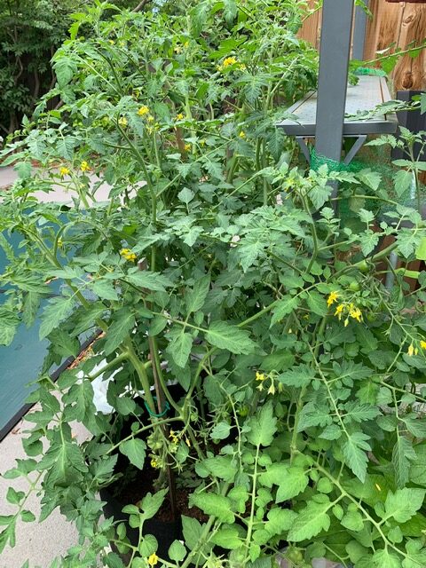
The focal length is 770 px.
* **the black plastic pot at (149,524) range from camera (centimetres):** 134.8
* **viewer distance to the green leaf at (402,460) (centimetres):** 110.0
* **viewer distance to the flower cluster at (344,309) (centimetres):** 111.1
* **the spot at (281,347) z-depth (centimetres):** 117.0
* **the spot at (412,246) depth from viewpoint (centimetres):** 105.0
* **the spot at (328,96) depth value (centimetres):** 120.0
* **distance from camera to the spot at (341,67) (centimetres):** 118.3
